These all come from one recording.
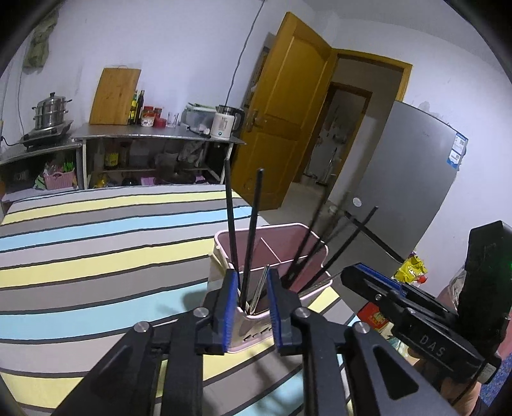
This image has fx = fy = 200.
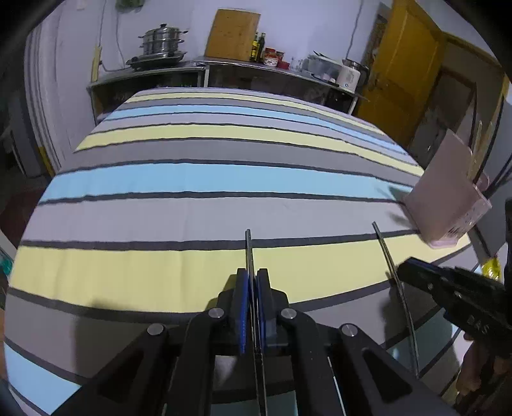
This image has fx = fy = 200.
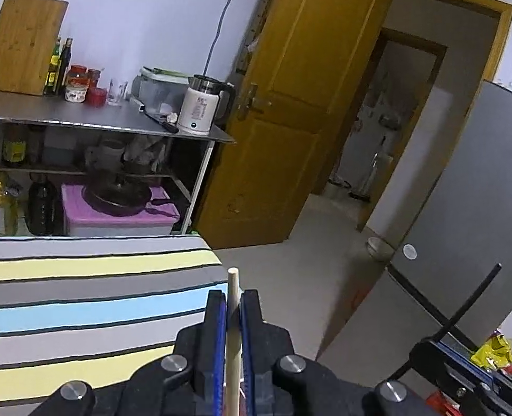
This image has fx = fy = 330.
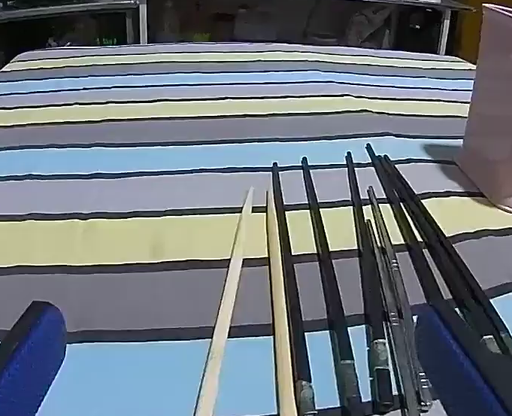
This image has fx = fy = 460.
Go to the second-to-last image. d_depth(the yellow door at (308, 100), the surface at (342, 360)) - 45cm
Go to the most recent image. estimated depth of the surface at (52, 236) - 27cm
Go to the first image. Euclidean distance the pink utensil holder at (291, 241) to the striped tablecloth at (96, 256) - 34cm
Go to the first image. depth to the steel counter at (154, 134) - 98cm
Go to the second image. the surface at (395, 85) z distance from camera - 98cm
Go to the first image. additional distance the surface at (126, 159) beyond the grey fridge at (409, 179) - 43cm
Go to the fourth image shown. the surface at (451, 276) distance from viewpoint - 25cm
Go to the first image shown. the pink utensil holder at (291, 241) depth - 30cm
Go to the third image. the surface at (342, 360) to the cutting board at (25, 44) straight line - 196cm
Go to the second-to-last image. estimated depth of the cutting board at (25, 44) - 100cm
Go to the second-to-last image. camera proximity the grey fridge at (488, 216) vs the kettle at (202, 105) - the grey fridge
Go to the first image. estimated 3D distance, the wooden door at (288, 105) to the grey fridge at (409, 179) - 119cm
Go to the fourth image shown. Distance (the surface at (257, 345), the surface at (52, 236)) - 15cm
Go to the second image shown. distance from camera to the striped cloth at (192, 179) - 18cm
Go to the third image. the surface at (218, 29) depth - 157cm
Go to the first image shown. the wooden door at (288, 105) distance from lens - 149cm
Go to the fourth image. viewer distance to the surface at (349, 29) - 168cm
